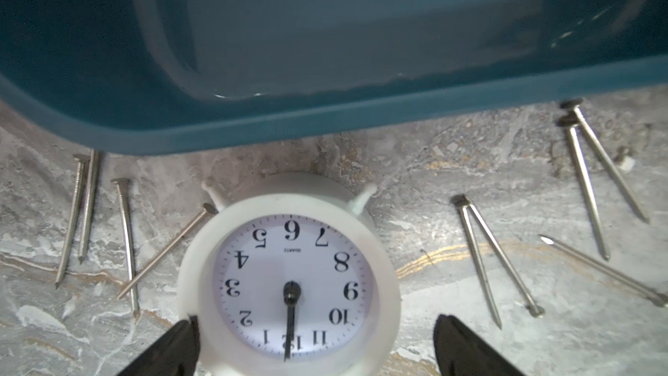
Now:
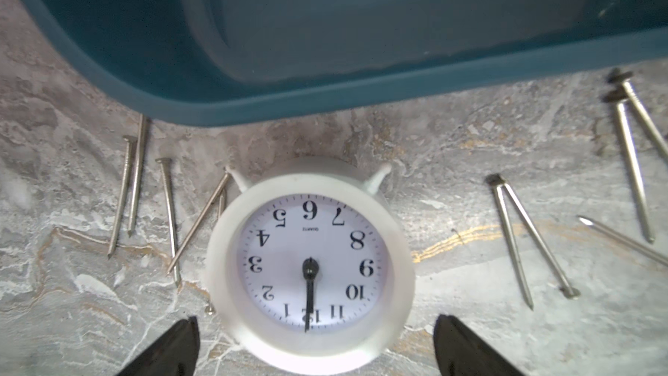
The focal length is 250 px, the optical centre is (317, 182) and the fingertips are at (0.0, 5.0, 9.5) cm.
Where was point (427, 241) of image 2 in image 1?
[397, 262]
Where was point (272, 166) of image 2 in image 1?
[237, 187]
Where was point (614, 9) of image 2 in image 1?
[564, 42]
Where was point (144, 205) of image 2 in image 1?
[97, 228]
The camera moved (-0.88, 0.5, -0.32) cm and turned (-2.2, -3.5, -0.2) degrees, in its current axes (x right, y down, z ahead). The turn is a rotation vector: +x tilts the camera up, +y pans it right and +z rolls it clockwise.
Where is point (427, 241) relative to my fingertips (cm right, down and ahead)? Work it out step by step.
In image 1: (397, 262)
Lens distortion: small
Without the rotation = (397, 262) rotated by (2.2, 3.5, 0.2) degrees = (413, 253)
Parallax in x = 413 − 427 = -14 px
Pixels from centre = 413 − 317 = 96 px
Depth = (focal length × move right − pixels from centre × move ahead) / parallax = (250 × (-0.88) − 96 × (-0.32)) / (-14) = (-220 − (-30.72)) / (-14) = -189.28 / (-14) = 13.5 cm
Right of the camera ≈ 6.0 cm
Down from the camera ≈ 3.0 cm
Offset = (right, down, depth) − fingertips = (6.0, 3.0, 13.5) − (0.0, 5.0, 9.5) = (6.0, -2.0, 4.0) cm
Between the fingers? no
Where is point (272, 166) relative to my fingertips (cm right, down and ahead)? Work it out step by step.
In image 1: (237, 187)
Lens distortion: small
Without the rotation = (237, 187) rotated by (2.2, 3.5, 0.2) degrees = (254, 177)
Parallax in x = 254 − 272 = -18 px
Pixels from centre = 254 − 317 = -63 px
Depth = (focal length × move right − pixels from centre × move ahead) / parallax = (250 × (-0.88) − (-63) × (-0.32)) / (-18) = (-220 − 20.16) / (-18) = -240.16 / (-18) = 13.3 cm
Right of the camera = (x − centre x) × depth / focal length = (272 − 317) × 13.3 / 250 = -2.4 cm
Down from the camera = (y − centre y) × depth / focal length = (166 − 182) × 13.3 / 250 = -0.9 cm
Offset = (right, down, depth) − fingertips = (-2.4, -0.9, 13.3) − (0.0, 5.0, 9.5) = (-2.4, -5.9, 3.8) cm
Between the fingers? no
